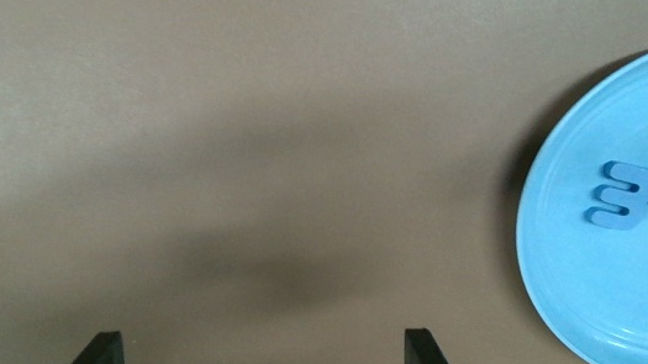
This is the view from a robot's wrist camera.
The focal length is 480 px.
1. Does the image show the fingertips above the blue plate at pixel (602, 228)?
No.
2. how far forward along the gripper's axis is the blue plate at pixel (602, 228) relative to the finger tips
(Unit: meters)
Close to 0.11 meters.
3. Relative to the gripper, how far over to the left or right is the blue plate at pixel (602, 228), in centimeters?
Roughly 19 centimeters right.
